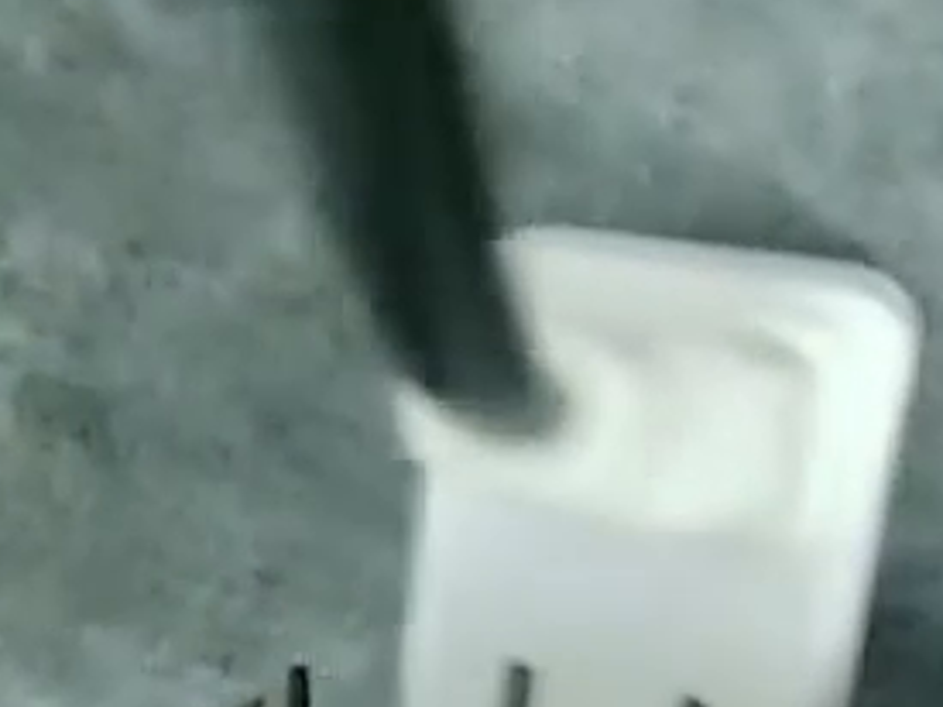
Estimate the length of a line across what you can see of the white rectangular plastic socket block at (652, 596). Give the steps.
True size: about 3.0 cm
Opposite edges: (416, 550), (863, 638)
Size in pixels = sqrt((863 - 416)^2 + (638 - 550)^2) = 456 px
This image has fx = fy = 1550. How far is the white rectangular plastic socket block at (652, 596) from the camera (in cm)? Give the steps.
Distance = focal length * true size / size in pixels = 1550 * 3.0 / 456 = 10.2 cm
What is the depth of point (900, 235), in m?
0.107
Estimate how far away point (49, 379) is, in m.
0.119
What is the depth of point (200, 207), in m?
0.114
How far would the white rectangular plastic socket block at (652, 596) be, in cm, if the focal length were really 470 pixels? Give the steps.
Distance = focal length * true size / size in pixels = 470 * 3.0 / 456 = 3.1 cm
